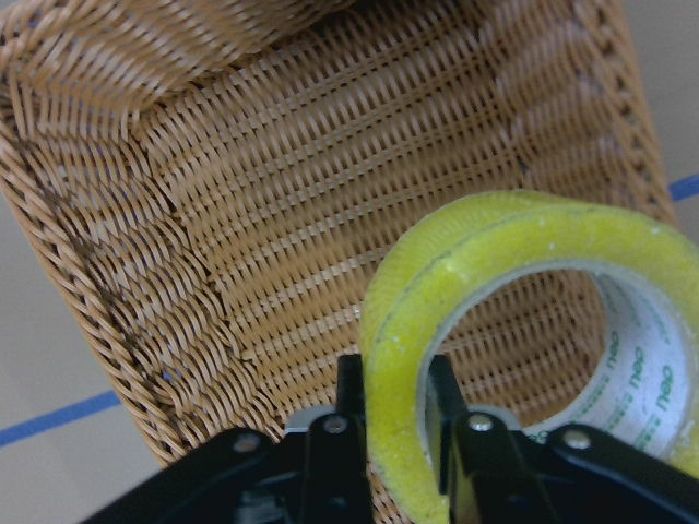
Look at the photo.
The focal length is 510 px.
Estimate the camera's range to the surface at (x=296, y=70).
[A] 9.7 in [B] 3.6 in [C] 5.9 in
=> A
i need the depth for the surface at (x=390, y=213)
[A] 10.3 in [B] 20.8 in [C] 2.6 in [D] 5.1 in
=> A
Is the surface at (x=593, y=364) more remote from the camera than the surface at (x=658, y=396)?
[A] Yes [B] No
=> A
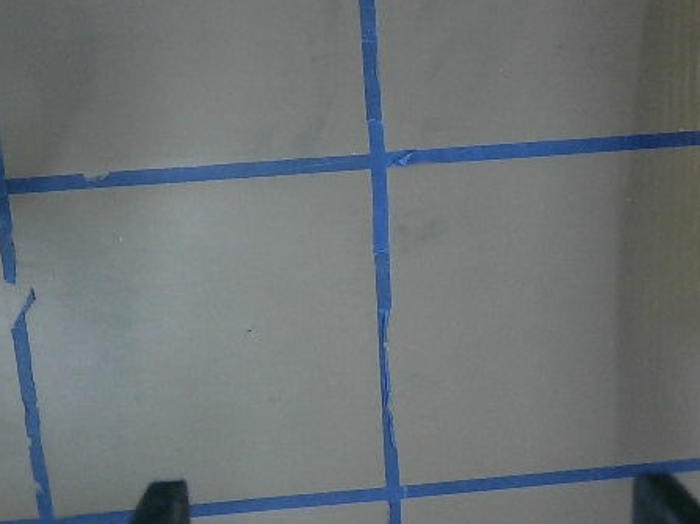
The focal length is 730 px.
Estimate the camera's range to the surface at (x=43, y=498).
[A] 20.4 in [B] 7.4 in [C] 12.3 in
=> A
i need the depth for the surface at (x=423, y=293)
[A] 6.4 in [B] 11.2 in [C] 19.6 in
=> C
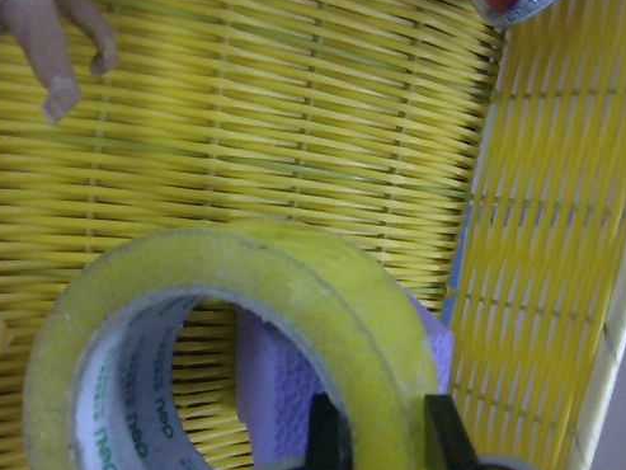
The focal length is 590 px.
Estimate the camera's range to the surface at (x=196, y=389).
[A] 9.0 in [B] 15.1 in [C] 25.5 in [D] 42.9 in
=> A
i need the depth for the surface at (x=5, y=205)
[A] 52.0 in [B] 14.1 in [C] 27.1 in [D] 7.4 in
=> D
